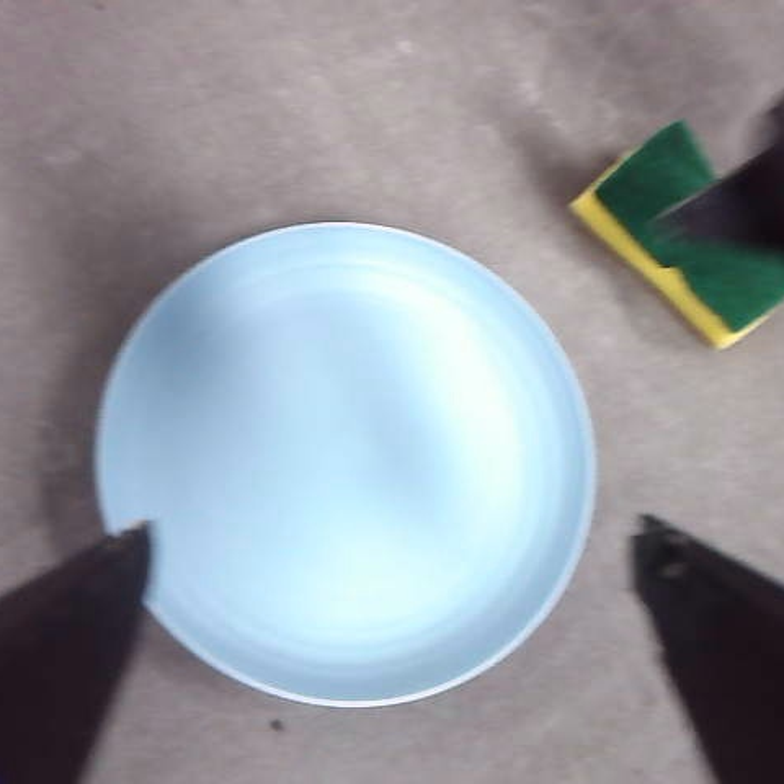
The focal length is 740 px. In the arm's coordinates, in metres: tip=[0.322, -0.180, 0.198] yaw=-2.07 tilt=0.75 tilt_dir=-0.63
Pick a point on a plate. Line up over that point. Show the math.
Plate: pixel (343, 420)
Where the gripper would land: (339, 625)
Gap right in the image ≈ 0.000 m
Gap up in the image ≈ 0.086 m
Image right, in the arm's axes = (cos(yaw), sin(yaw)) = (cos(-2.07), sin(-2.07)) = (-0.479, -0.878)
Image up, in the arm's axes = (-sin(yaw), cos(yaw)) = (0.878, -0.479)
Move = gap right × image right + gap up × image up = 0.000 × (-0.479, -0.878) + 0.086 × (0.878, -0.479) = (0.076, -0.041) m
Target = tip + move = (0.322, -0.180) + (0.076, -0.041) = (0.398, -0.221) m
Distance to move = √(0.076² + (-0.041)²) = 0.086 m
Lined up before moving (within 0.02 m)? 0.086 ≥ 0.02, so no
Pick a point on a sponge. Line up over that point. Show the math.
Sponge: pixel (726, 286)
Where the gripper would land: (339, 625)
Gap right in the image ≈ 0.176 m
Gap up in the image ≈ 0.152 m
Image right, in the arm's axes = (cos(yaw), sin(yaw)) = (cos(-2.07), sin(-2.07)) = (-0.479, -0.878)
Image up, in the arm's axes = (-sin(yaw), cos(yaw)) = (0.878, -0.479)
Move = gap right × image right + gap up × image up = 0.176 × (-0.479, -0.878) + 0.152 × (0.878, -0.479) = (0.049, -0.227) m
Target = tip + move = (0.322, -0.180) + (0.049, -0.227) = (0.371, -0.407) m
Distance to move = √(0.049² + (-0.227)²) = 0.232 m
Lined up before moving (within 0.02 m)? 0.232 ≥ 0.02, so no
